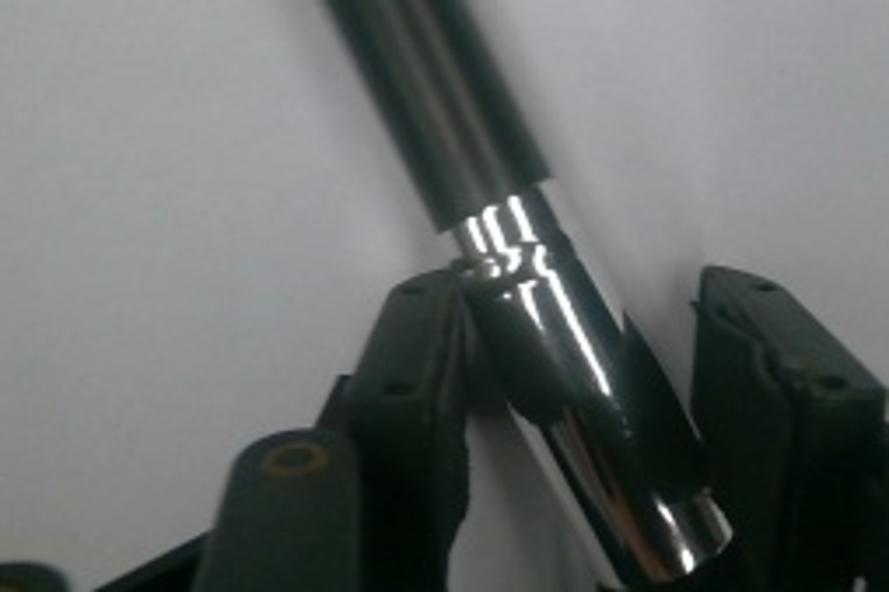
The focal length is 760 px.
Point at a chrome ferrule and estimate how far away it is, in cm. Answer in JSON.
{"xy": [603, 418], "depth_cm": 8.6}
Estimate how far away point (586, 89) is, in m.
0.11
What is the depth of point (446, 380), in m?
0.07
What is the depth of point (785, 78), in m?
0.11
